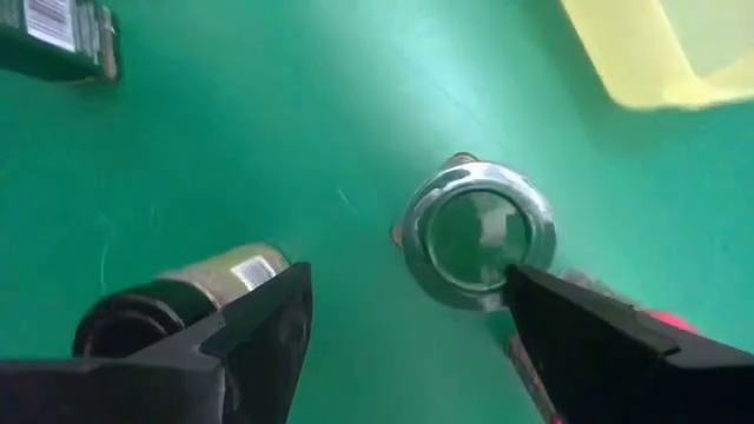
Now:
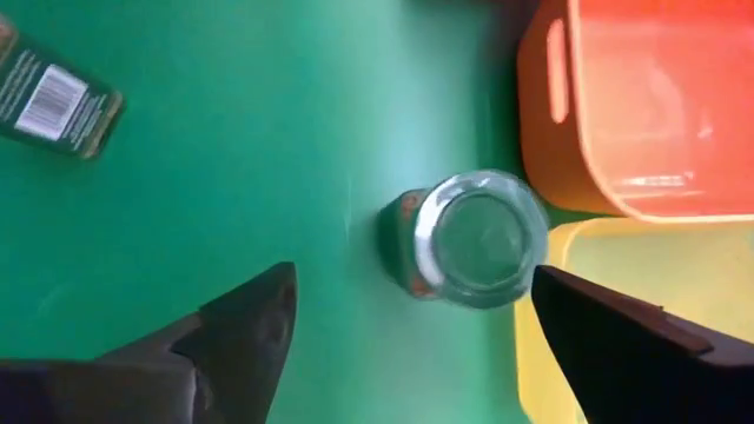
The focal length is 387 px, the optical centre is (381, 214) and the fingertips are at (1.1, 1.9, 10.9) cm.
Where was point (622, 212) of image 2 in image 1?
out of view
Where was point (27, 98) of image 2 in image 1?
[21, 4]
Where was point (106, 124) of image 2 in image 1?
[110, 39]
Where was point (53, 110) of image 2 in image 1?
[50, 17]
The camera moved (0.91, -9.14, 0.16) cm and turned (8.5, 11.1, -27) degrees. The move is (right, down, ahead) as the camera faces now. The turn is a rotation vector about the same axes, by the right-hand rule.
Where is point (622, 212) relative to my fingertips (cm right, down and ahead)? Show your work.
Same point in image 1: out of view, so can't triangulate
Estimated depth ≈ 15.4 cm
Right of the camera = (x - centre x) * depth / focal length = (622 - 381) * 15.4 / 387 = 9.6 cm
Down from the camera = (y - centre y) * depth / focal length = (212 - 214) * 15.4 / 387 = -0.1 cm
Offset = (right, down, depth) - fingertips = (9.6, -0.1, 15.4) - (1.1, 1.9, 10.9) = (8.5, -2.0, 4.5) cm
If I closed now, would that point be between the fingertips? no
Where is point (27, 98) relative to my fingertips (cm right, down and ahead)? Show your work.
Same point in image 1: (21, 4)
Lens distortion: small
Corrected for the turn = (21, 4) rotated by (-8.5, -11.1, 27) degrees = (51, -123)
Parallax in y = -123 - 98 = -221 px
Pixels from centre = -123 - 214 = -337 px
Depth = (focal length * move down - pixels from centre * move ahead) / parallax = (387 * (-9.14) - (-337) * 0.16) / (-221) = (-3537.18 - (-53.92)) / (-221) = -3483.26 / (-221) = 15.8 cm
Right of the camera ≈ -14.6 cm
Down from the camera ≈ -4.8 cm
Offset = (right, down, depth) - fingertips = (-14.6, -4.8, 15.8) - (1.1, 1.9, 10.9) = (-15.7, -6.7, 4.9) cm
If I closed now, would that point be between the fingertips? no
